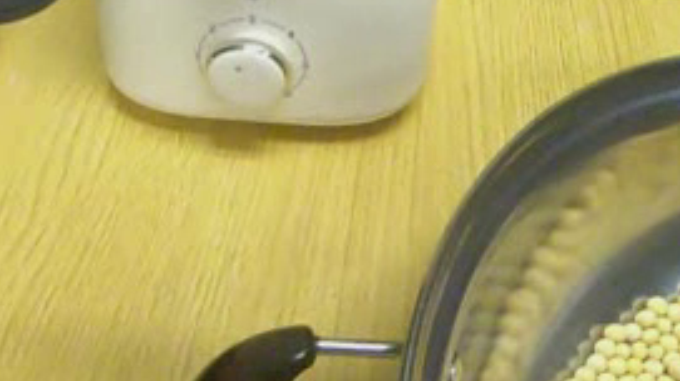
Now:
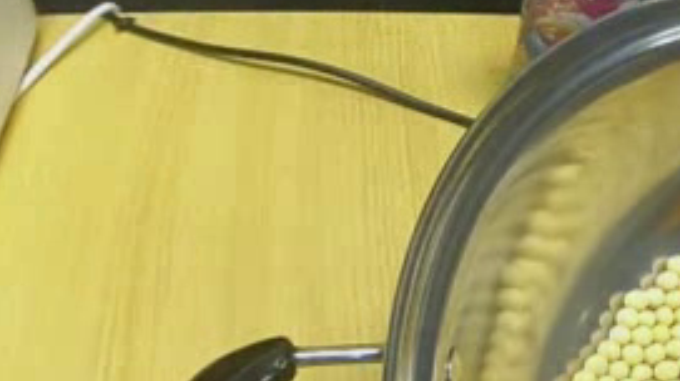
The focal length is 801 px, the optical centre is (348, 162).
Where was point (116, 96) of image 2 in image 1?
[548, 1]
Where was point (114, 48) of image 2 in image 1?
out of view
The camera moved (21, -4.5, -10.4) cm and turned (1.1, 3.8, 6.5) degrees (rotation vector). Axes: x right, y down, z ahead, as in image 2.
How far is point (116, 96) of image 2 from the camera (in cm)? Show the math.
Match in image 1: (548, 1)
Lens distortion: too large to triangulate
Depth ≈ 49.2 cm
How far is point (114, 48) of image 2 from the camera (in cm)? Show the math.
Match in image 1: out of view, so can't triangulate
Depth ≈ 53.5 cm
